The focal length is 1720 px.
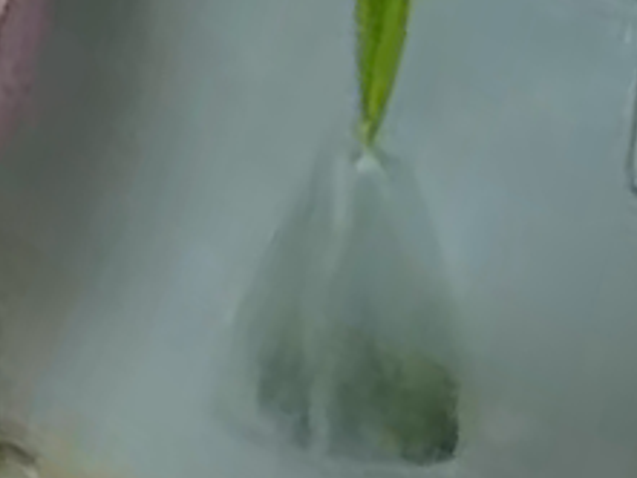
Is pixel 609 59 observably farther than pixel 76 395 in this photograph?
No

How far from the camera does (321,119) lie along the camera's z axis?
0.562 m

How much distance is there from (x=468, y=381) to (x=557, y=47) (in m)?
0.133

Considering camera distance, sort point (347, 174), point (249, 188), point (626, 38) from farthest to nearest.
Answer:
point (249, 188)
point (347, 174)
point (626, 38)

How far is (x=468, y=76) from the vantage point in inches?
19.55

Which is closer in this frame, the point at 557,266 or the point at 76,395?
the point at 557,266

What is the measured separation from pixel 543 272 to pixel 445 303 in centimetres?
3.8

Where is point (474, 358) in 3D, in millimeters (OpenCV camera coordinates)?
(51, 39, 561)

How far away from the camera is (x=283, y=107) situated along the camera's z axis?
566 millimetres

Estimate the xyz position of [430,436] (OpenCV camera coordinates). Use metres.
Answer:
(0.036, 0.063, 0.552)

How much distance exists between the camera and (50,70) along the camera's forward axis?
59.1 centimetres

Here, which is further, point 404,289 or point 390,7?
point 404,289

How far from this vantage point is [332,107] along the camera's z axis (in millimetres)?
556

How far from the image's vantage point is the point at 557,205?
50.6 centimetres

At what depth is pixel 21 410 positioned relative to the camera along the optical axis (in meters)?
0.686

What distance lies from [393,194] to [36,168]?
152mm

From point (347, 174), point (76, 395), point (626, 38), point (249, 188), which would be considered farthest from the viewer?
point (76, 395)

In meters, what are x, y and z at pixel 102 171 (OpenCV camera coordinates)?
(-0.074, -0.024, 0.610)

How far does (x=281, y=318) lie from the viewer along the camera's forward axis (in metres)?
0.548

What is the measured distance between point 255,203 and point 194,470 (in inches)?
5.07

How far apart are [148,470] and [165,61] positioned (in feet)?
0.606

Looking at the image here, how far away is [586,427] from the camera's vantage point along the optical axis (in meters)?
0.561

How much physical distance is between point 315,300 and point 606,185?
0.368ft
